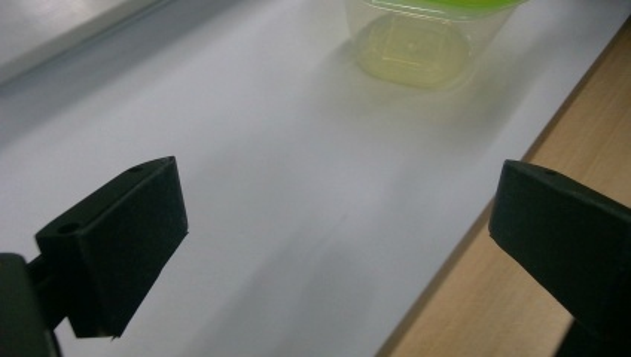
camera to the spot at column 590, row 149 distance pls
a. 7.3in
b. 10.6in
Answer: a
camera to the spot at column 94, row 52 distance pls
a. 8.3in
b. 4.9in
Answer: a
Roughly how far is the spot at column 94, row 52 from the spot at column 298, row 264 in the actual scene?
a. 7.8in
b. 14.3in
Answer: a
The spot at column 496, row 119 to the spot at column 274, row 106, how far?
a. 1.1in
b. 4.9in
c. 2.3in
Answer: b
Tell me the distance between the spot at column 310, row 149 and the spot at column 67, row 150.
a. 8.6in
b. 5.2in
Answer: b
